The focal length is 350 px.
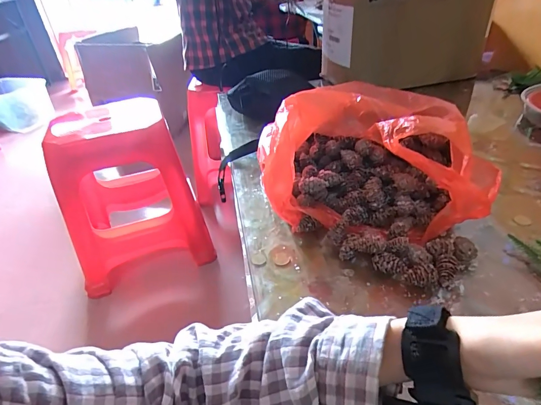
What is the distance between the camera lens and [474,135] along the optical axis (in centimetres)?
64.1

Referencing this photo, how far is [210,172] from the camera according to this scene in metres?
1.36

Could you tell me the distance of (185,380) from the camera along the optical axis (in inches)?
10.48

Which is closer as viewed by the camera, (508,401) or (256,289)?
(508,401)

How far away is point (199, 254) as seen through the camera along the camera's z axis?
1.17 metres

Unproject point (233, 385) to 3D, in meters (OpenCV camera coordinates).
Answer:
(-0.027, 0.134, 0.254)

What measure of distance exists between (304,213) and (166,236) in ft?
2.38

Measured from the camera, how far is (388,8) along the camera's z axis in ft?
2.47

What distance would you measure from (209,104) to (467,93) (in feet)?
2.69

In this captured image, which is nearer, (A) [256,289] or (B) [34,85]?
(A) [256,289]

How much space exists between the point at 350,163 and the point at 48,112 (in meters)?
2.30

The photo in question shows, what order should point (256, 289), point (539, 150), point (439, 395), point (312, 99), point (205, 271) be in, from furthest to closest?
point (205, 271)
point (539, 150)
point (312, 99)
point (256, 289)
point (439, 395)

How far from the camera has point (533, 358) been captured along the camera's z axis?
0.18 metres

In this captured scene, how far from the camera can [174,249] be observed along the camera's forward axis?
1.15 m

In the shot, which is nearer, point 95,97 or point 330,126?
point 330,126

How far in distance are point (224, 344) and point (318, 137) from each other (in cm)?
32.5

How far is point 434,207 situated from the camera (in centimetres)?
43.8

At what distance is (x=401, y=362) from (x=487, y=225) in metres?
0.28

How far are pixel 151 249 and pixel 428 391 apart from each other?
3.182 feet

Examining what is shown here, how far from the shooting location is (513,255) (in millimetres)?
410

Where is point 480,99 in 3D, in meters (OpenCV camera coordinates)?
(0.480, -0.235, 0.793)

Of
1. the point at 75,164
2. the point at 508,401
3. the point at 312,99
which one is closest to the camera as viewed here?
the point at 508,401

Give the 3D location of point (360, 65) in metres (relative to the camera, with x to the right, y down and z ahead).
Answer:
(0.226, -0.344, 0.866)
